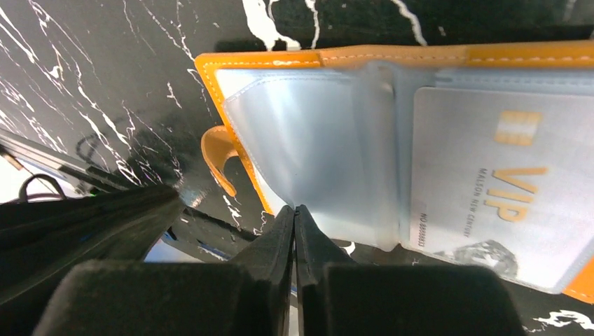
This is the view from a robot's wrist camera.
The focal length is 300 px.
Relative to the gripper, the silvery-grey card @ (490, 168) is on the right.
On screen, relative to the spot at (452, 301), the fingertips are higher.
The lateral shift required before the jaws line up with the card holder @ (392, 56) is 3.0 cm to the right.
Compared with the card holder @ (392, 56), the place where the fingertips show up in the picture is lower.
